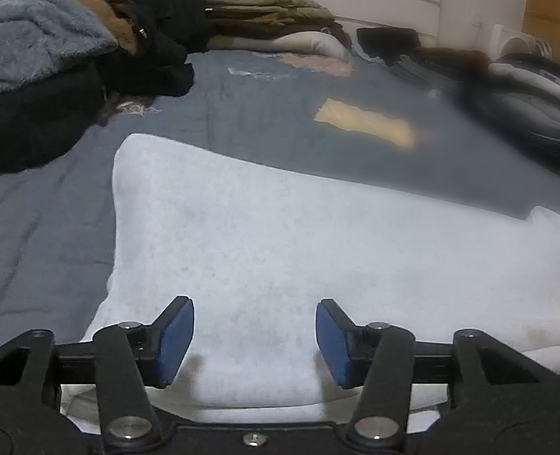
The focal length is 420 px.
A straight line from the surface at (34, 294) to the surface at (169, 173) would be 0.139 m long.
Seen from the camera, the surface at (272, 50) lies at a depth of 1.316 m.
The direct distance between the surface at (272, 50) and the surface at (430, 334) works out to 1.292 m.
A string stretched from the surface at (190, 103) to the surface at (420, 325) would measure 0.635 m.
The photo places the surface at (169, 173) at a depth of 0.302 m.
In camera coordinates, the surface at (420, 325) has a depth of 0.203 m.
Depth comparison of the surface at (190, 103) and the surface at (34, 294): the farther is the surface at (190, 103).
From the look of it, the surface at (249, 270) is 0.230 m from the camera.
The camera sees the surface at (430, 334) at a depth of 0.197 m.
